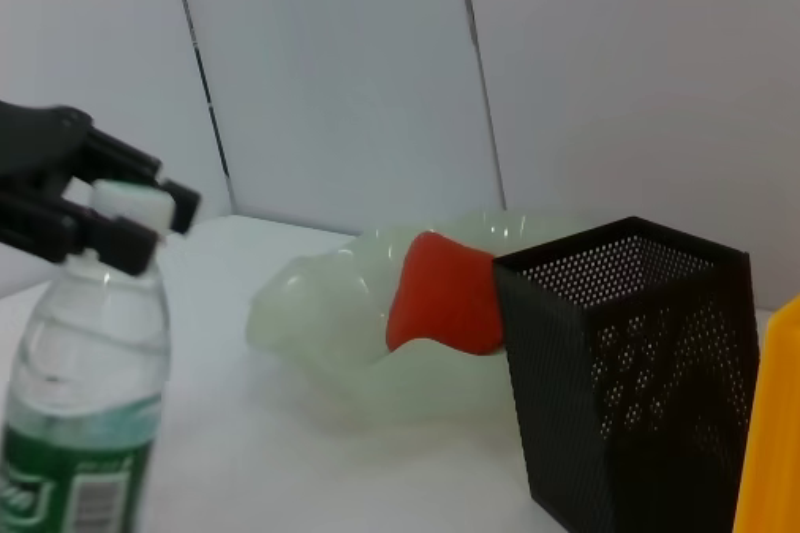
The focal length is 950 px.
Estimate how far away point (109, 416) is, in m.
0.365
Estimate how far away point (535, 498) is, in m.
0.418
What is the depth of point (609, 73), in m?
0.573
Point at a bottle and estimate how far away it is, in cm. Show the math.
Pixel: (90, 366)
Opposite edges: (9, 387), (160, 413)
Size in pixels = sqrt((160 - 9)^2 + (413 - 387)^2) = 153 px
Physical size ≈ 5.8 cm
Depth = focal length * physical size / size in pixels = 950 * 5.8 / 153 = 36.0 cm
